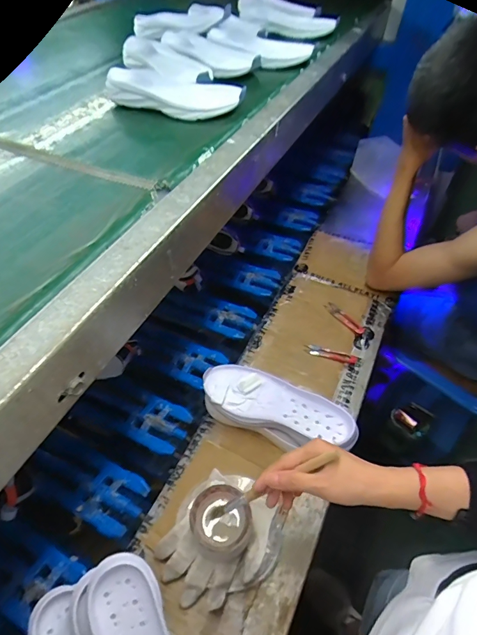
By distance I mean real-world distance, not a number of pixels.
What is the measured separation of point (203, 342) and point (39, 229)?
66.1cm

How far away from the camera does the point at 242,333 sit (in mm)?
834

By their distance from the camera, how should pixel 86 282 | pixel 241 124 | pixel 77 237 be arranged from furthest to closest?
pixel 241 124, pixel 77 237, pixel 86 282

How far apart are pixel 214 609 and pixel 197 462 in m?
0.194

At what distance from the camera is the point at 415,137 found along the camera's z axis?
0.708 metres

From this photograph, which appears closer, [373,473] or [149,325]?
[373,473]

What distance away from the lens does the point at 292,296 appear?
0.850 m

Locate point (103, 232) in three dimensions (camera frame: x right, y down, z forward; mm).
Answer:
(-141, -89, 398)

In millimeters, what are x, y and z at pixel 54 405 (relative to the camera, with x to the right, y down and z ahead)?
(-160, 76, 333)

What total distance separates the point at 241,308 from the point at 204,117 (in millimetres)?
411

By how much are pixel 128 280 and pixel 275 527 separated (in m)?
0.414

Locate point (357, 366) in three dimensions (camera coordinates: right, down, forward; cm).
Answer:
(23.0, 9.5, 74.2)

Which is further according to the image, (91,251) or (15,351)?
(91,251)

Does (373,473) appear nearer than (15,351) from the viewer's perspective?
No

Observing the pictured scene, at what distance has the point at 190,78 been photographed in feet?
2.068

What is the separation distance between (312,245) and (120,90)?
1.774 ft

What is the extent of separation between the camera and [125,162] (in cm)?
49.6

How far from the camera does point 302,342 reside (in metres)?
0.773

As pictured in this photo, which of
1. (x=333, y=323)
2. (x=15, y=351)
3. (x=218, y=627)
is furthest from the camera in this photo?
(x=333, y=323)

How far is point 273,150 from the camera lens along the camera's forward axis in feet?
2.019

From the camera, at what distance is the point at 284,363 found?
0.734 meters

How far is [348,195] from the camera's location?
117.1 centimetres

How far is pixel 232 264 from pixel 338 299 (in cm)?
28.4
